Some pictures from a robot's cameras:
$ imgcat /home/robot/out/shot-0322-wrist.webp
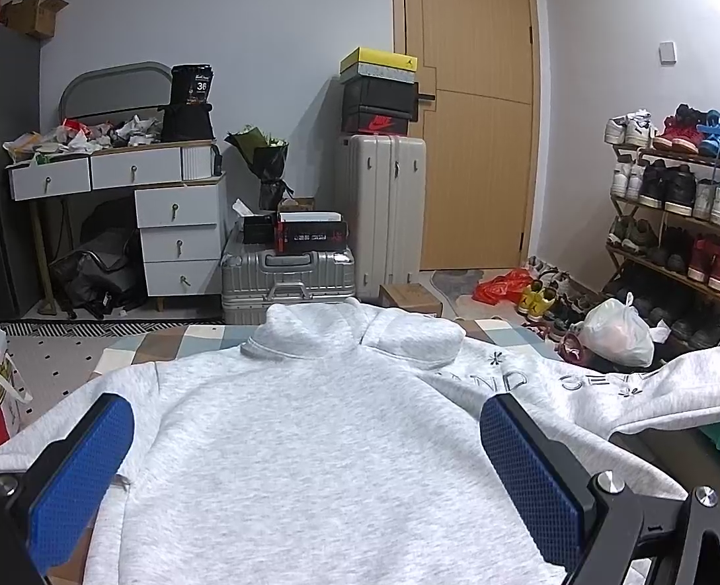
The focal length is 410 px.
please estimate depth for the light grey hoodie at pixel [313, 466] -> Close to 37.3 cm.
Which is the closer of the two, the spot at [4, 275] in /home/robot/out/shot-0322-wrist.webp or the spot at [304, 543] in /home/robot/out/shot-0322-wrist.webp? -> The spot at [304, 543] in /home/robot/out/shot-0322-wrist.webp is closer to the camera.
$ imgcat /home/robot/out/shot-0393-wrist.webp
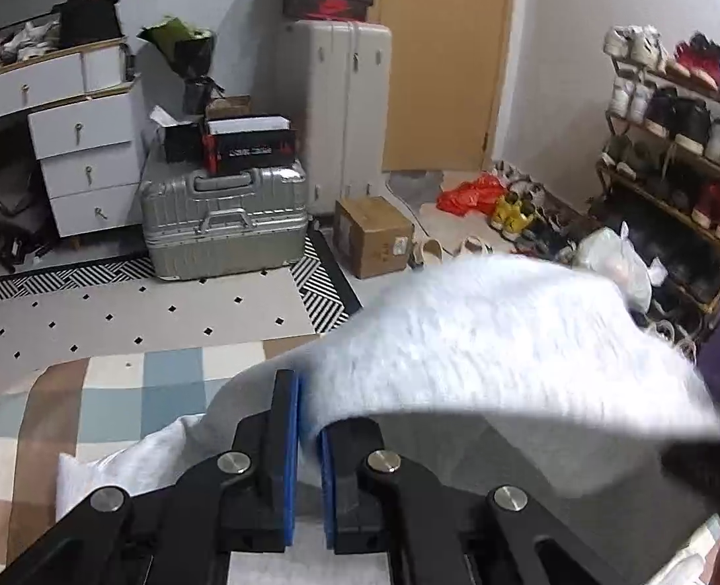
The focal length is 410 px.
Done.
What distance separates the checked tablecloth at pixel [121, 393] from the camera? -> The checked tablecloth at pixel [121, 393] sits about 26.3 cm away.
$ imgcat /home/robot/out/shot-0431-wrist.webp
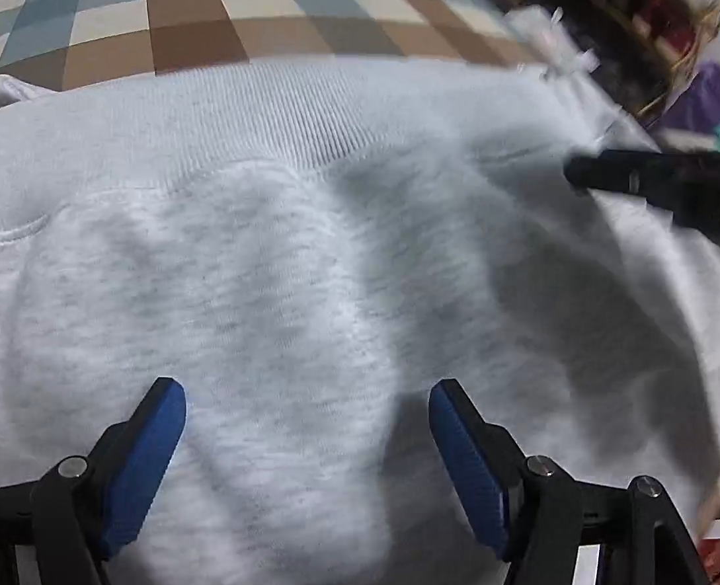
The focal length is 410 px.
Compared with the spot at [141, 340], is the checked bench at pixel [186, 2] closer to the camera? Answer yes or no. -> No
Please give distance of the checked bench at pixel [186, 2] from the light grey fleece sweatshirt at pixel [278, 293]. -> Estimated: 31.0 cm.
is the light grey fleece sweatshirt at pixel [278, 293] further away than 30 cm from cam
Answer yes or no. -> No
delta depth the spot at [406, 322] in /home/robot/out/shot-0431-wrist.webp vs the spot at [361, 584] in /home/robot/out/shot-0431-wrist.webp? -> Roughly 4.4 cm farther from the camera.
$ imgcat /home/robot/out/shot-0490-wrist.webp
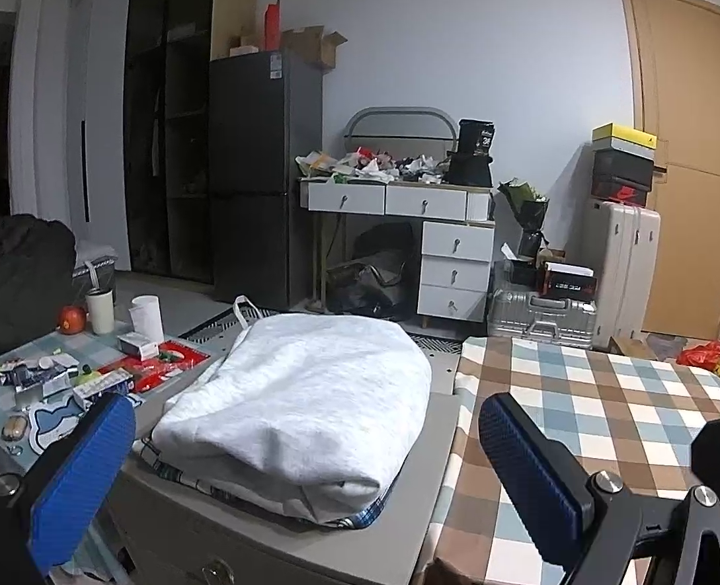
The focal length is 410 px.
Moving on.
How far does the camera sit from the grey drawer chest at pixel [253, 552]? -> It's about 29.2 cm away.
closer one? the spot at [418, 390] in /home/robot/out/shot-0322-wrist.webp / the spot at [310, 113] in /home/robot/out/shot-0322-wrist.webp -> Looks like the spot at [418, 390] in /home/robot/out/shot-0322-wrist.webp.
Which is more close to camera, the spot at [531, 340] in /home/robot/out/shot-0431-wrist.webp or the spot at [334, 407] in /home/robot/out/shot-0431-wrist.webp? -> The spot at [334, 407] in /home/robot/out/shot-0431-wrist.webp is nearer.
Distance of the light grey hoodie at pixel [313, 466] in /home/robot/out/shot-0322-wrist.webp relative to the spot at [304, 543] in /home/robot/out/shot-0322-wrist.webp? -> Close to 9.0 cm.
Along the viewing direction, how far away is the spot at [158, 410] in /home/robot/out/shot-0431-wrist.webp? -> Somewhere near 9.7 cm.
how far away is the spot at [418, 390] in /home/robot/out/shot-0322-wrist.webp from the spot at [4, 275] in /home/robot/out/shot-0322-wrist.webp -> Somewhere around 168.5 cm.
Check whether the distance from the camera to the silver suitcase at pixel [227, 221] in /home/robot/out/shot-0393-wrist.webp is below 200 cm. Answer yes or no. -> Yes
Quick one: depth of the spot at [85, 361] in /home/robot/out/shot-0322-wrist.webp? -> I'd estimate 115.2 cm.
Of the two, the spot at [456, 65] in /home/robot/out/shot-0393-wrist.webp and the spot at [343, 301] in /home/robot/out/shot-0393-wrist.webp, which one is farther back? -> I'd go with the spot at [456, 65] in /home/robot/out/shot-0393-wrist.webp.
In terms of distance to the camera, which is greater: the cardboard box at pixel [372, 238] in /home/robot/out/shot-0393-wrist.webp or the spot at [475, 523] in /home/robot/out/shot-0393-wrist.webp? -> Probably the cardboard box at pixel [372, 238] in /home/robot/out/shot-0393-wrist.webp.
